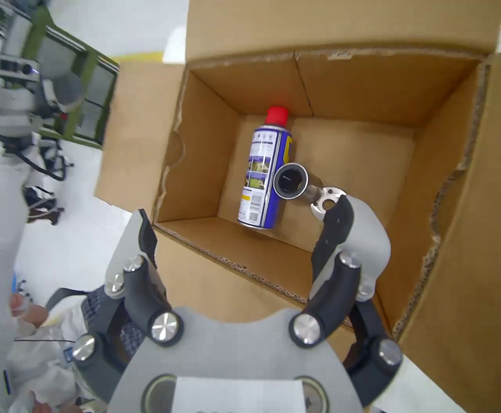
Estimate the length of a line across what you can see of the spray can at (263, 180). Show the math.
Actual span ≈ 19.8 cm
Opposite edges: (255, 227), (278, 106)
Span in the image = sqrt((278 - 255)^2 + (227 - 106)^2) = 123 px
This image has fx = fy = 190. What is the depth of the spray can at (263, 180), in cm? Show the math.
Distance = focal length * actual span / span in the image = 190 * 19.8 / 123 = 30.6 cm
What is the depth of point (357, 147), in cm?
27.9
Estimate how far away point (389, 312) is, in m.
0.161
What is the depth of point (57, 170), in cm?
216.8
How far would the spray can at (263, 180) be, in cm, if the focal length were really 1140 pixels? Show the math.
Distance = focal length * actual span / span in the image = 1140 * 19.8 / 123 = 183.5 cm
